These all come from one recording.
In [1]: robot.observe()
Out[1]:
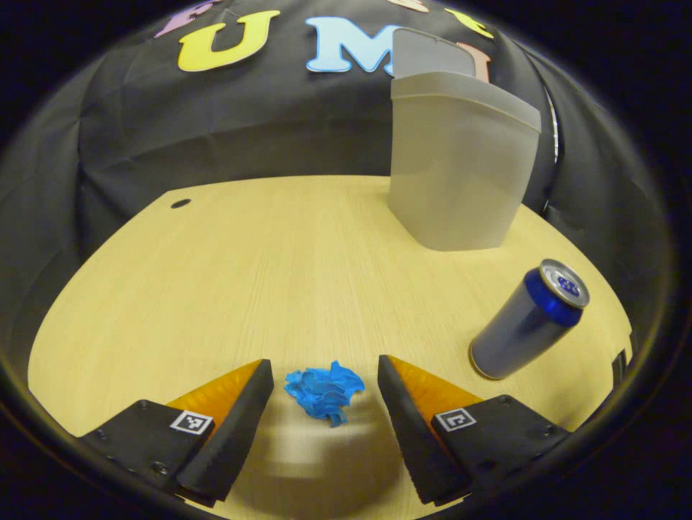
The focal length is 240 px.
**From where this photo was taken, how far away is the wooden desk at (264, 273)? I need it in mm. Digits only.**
280

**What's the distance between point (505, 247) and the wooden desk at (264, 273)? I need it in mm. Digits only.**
431

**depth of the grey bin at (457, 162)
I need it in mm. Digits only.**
248

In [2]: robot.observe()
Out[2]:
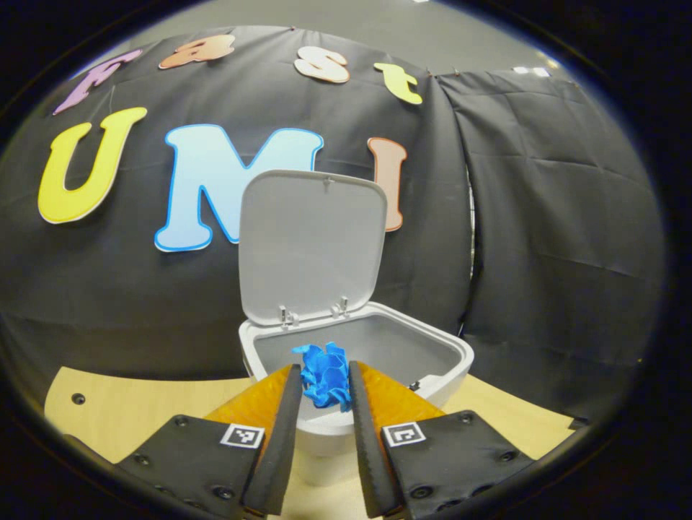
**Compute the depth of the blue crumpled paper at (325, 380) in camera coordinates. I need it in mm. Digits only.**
120

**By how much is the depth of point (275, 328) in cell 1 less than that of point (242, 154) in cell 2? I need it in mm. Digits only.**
238

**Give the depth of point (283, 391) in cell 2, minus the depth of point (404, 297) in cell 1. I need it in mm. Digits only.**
-159

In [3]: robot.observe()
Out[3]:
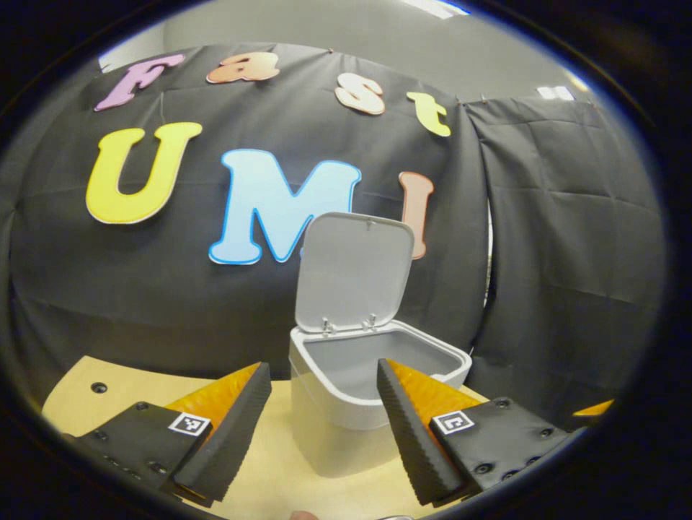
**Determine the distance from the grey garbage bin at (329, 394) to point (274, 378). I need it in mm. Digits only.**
525

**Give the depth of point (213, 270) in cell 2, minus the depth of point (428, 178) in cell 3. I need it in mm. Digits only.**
-357

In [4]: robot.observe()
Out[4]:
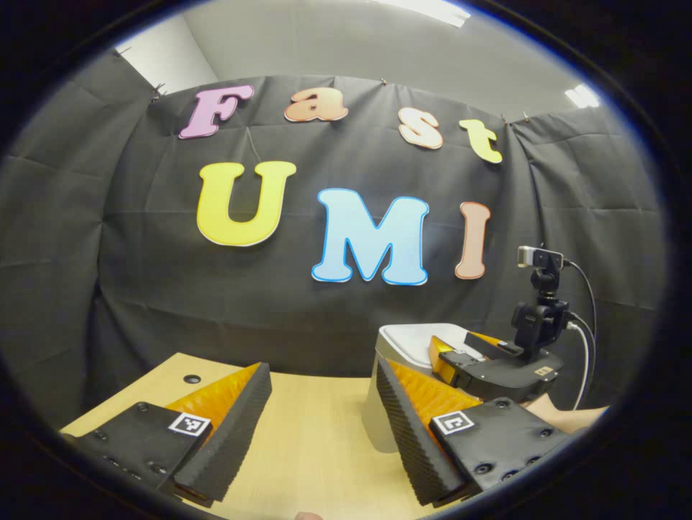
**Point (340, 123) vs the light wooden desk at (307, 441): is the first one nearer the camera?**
No.

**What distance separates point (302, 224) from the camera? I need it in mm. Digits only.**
738

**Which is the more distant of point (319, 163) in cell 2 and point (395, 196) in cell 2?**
point (395, 196) in cell 2

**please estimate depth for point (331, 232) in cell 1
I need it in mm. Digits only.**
373

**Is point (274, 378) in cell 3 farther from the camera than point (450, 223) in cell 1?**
Yes.

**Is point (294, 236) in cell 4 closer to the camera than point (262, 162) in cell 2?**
No.

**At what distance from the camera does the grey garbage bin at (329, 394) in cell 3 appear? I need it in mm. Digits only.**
196

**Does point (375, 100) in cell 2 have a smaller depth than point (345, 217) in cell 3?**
No.

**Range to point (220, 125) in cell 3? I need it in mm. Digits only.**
470

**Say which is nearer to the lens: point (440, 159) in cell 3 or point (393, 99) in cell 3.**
point (393, 99) in cell 3

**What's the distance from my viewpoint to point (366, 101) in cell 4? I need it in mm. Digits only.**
779

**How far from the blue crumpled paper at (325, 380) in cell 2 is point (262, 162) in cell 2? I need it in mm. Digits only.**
527

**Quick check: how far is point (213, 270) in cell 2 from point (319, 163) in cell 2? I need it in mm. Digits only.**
402

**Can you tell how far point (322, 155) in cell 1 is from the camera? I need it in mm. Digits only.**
635

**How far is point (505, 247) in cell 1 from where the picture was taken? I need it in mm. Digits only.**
375

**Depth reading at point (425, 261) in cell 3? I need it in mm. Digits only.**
809

